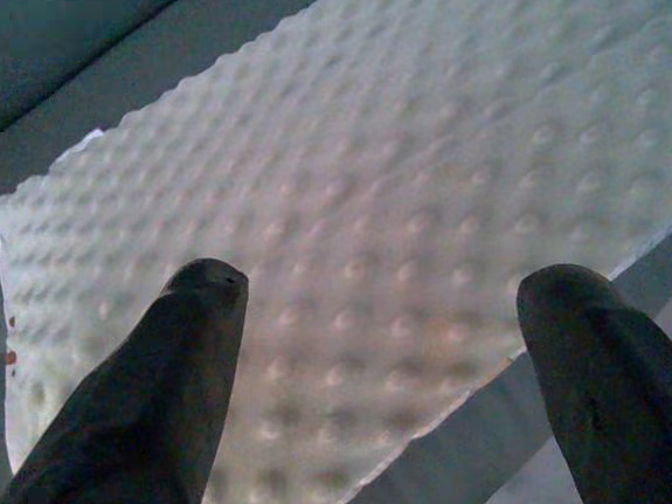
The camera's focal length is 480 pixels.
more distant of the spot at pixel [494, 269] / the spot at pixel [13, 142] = the spot at pixel [13, 142]
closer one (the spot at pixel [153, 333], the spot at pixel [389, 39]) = the spot at pixel [153, 333]
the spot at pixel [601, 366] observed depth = 67 mm
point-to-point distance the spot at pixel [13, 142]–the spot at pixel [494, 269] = 418 mm
